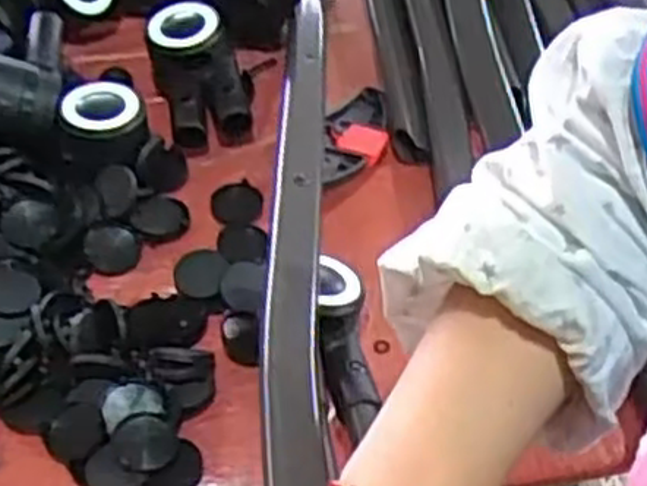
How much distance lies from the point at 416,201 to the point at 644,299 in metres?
0.320

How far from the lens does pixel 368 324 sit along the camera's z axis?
0.602 meters

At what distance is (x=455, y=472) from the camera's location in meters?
0.358

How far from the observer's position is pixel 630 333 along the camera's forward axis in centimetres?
37.1

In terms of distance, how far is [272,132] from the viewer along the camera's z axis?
0.712 metres

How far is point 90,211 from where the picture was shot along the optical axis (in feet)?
2.046

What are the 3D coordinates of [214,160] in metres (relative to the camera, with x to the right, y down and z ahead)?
(-0.075, -0.056, 0.682)

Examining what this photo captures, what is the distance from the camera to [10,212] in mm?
615

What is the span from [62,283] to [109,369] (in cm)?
8.5

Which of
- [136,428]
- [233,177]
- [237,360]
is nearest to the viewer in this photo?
[136,428]

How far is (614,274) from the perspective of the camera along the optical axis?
0.361m

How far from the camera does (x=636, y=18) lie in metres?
0.385

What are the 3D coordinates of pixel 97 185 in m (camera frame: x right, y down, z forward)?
(-0.145, -0.036, 0.637)

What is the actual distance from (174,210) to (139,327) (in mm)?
96

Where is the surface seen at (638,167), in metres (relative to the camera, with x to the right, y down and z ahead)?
(0.112, -0.026, 0.357)

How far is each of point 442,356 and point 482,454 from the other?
0.129ft

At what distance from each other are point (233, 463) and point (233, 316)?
9.4 cm

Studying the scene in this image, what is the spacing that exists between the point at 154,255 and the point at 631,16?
1.120ft

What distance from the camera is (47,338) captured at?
549 mm

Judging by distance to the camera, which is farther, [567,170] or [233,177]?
[233,177]

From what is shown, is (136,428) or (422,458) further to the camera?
(136,428)

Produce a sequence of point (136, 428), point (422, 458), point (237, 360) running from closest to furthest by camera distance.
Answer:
point (422, 458), point (136, 428), point (237, 360)

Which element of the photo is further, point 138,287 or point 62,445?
point 138,287
